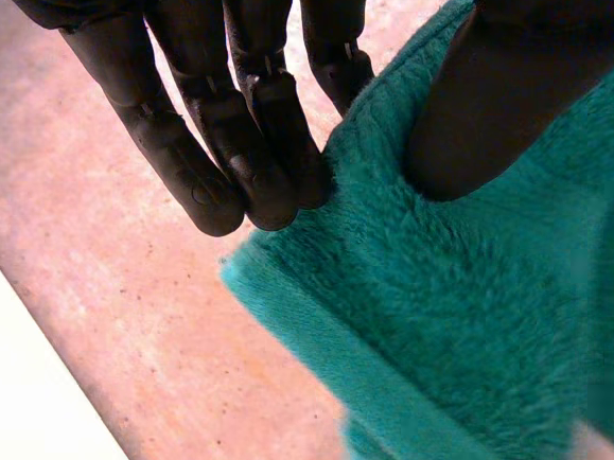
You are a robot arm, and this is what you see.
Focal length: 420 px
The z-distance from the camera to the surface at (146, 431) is 0.596 metres.
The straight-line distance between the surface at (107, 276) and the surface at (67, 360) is 0.146 metres.
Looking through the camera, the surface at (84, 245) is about 0.710 metres away.
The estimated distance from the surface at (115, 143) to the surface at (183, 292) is 0.311 metres.
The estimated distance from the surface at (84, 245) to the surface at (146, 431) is 0.323 metres.
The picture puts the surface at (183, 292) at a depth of 0.638 metres.
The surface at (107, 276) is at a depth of 0.682 metres.
